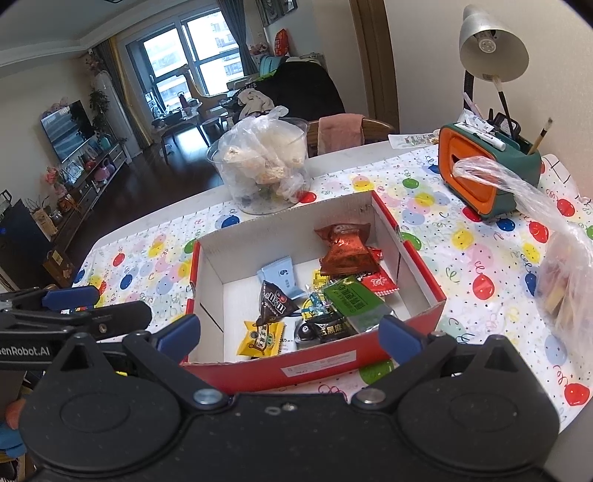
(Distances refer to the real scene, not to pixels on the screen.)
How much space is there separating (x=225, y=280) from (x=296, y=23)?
103.79 inches

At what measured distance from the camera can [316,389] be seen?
30.9 centimetres

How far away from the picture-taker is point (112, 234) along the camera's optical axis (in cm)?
73.3

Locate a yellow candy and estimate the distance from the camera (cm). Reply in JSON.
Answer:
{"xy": [261, 339], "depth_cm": 34.2}

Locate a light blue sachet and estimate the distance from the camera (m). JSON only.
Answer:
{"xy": [280, 274], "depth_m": 0.433}

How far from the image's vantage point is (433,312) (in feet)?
0.802

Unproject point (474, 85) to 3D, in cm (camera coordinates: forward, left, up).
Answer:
(53.2, -50.9, 46.4)

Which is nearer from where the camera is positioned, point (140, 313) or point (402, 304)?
point (140, 313)

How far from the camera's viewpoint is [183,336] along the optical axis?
110 mm

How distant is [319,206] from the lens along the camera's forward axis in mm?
404

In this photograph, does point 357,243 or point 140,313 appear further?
point 357,243

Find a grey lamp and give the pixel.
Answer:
(489, 44)

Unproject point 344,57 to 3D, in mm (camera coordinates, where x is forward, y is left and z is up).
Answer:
(1741, -420, 1529)

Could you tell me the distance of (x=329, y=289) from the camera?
35.3 centimetres

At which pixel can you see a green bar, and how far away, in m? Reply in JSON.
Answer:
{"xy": [353, 302], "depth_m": 0.317}

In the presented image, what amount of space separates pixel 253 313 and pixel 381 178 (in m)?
0.418

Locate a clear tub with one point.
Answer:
[259,167]

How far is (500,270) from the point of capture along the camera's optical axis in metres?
0.345

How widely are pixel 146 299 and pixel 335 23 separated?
7.220 feet

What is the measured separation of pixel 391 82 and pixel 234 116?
53.25 inches

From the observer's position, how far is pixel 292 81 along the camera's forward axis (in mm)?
1737

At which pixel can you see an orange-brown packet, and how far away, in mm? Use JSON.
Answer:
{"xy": [346, 250], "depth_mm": 361}

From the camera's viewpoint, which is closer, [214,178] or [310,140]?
[310,140]
